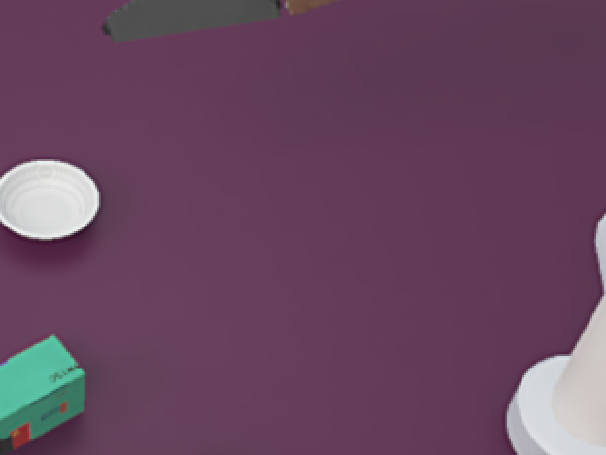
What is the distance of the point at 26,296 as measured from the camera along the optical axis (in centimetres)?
87.8

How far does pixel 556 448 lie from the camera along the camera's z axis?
824 millimetres

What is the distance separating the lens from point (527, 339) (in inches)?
36.61

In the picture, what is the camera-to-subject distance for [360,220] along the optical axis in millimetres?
986

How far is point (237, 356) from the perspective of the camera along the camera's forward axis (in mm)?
874

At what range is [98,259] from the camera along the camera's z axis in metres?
0.914

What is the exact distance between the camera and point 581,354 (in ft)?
2.624

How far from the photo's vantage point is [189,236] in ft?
3.100

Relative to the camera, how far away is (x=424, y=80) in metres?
1.118
